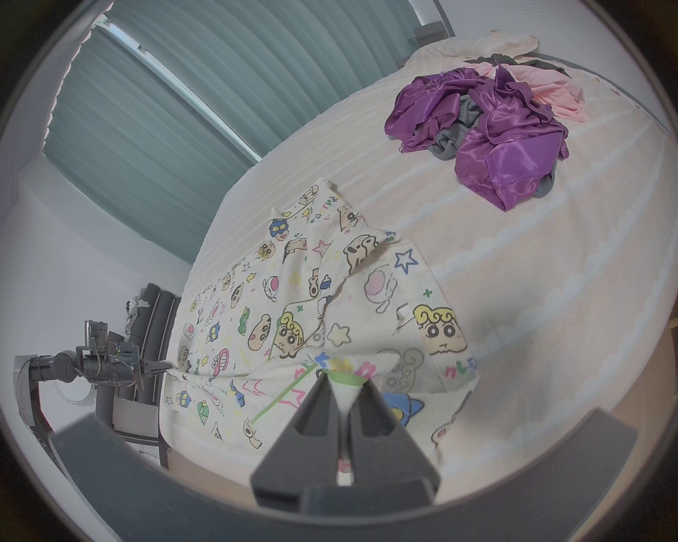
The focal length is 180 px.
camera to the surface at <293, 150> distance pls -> 67.1 cm
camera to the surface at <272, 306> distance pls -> 25.5 cm
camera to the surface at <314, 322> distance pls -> 20.2 cm
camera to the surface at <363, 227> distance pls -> 21.7 cm
